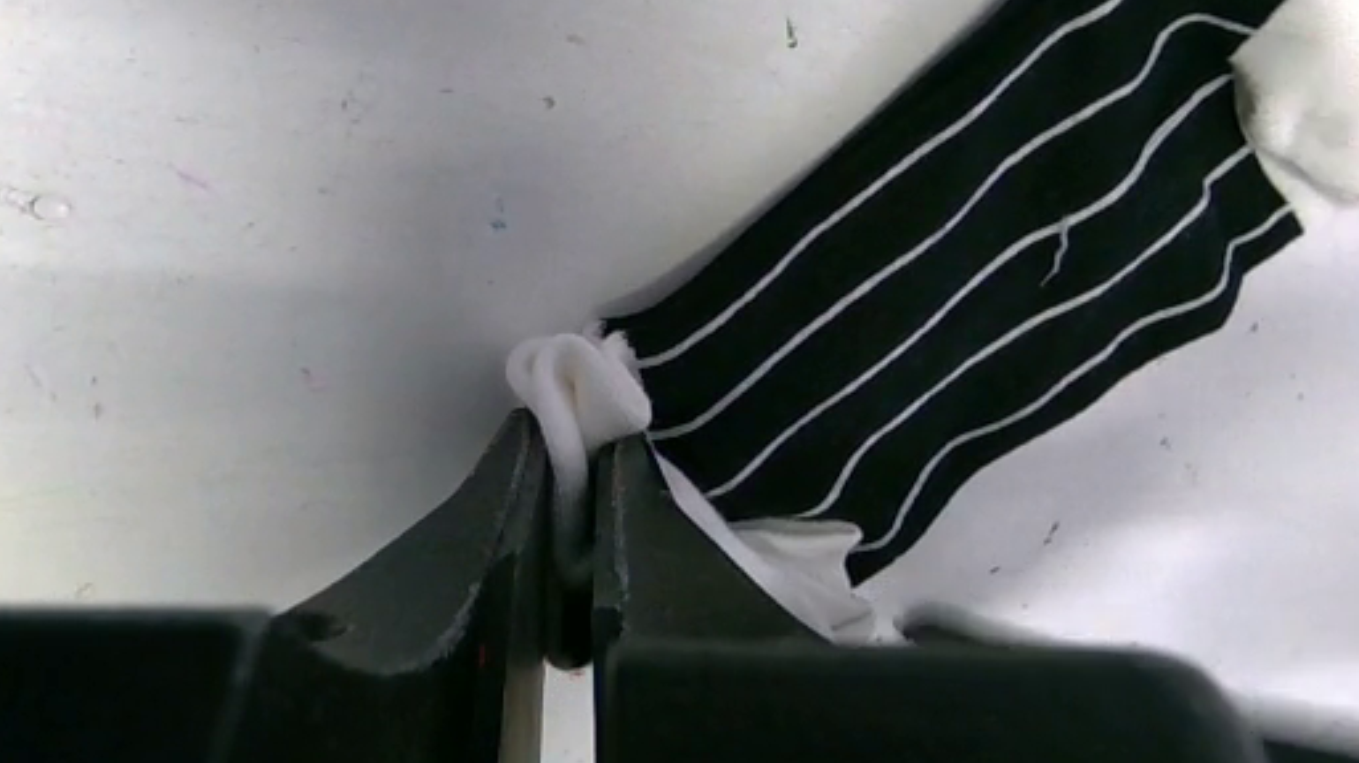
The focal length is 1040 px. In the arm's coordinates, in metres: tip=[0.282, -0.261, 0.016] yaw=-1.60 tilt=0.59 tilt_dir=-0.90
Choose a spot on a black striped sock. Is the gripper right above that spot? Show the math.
Black striped sock: at (1055, 213)
Where the gripper would land: (559, 406)
Offset right in the picture ≈ 0.085 m
Offset up in the picture ≈ 0.020 m
Picture right, in the arm's axes = (cos(yaw), sin(yaw)) = (cos(-1.60), sin(-1.60)) = (-0.029, -1.000)
Picture up, in the arm's axes = (-sin(yaw), cos(yaw)) = (1.000, -0.029)
Move = offset right * picture right + offset up * picture up = 0.085 * (-0.029, -1.000) + 0.020 * (1.000, -0.029) = (0.018, -0.086) m
Goal = tip + move = (0.282, -0.261) + (0.018, -0.086) = (0.300, -0.347) m
Distance to move = sqrt(0.018^2 + (-0.086)^2) = 0.088 m
Lined up (within 0.02 m)? 0.088 >= 0.02, so no
